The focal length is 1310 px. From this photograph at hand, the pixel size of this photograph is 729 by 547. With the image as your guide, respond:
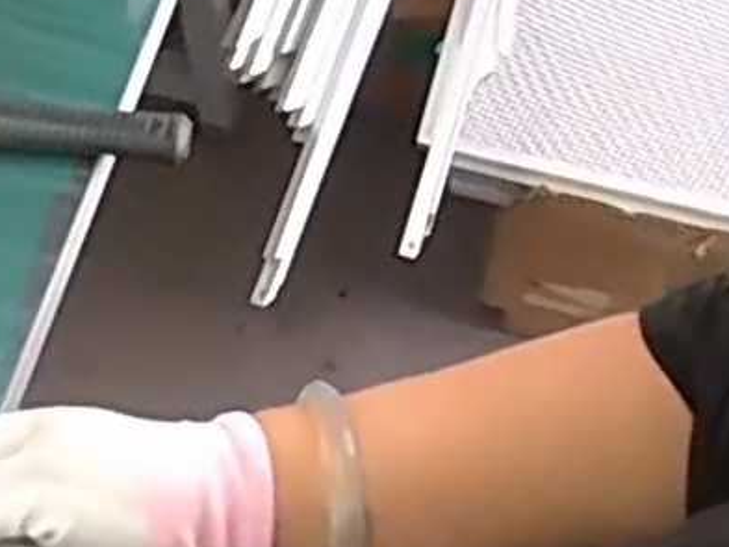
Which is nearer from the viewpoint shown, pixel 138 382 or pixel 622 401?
pixel 622 401

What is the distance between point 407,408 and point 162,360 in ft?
2.285

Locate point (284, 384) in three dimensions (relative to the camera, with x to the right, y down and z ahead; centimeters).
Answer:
(-7.7, 10.4, 125.4)

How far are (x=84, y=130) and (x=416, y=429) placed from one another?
0.626ft

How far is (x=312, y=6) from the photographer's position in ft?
2.617

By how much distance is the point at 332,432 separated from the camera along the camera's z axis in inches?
19.13

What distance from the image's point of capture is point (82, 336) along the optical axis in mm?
1143

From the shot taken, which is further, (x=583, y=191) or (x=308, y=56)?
(x=583, y=191)

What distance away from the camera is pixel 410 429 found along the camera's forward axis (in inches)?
20.41

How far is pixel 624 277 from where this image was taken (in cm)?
102.8

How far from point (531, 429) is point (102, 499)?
16.5cm

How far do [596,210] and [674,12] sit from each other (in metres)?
0.164

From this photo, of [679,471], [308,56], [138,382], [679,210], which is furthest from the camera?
[138,382]

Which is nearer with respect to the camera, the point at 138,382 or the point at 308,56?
the point at 308,56

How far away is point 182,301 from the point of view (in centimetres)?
121.8

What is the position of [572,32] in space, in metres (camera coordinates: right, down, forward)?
(0.151, -0.176, 0.945)

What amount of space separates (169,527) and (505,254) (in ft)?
2.145

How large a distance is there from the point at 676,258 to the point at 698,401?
0.511 m

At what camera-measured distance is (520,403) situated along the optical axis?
50.6cm

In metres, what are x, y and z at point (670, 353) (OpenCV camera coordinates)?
(0.110, 0.028, 0.482)

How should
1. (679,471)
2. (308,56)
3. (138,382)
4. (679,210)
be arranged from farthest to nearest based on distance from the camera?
(138,382), (679,210), (308,56), (679,471)

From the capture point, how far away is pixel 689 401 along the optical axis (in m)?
0.478

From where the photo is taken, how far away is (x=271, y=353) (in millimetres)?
1260
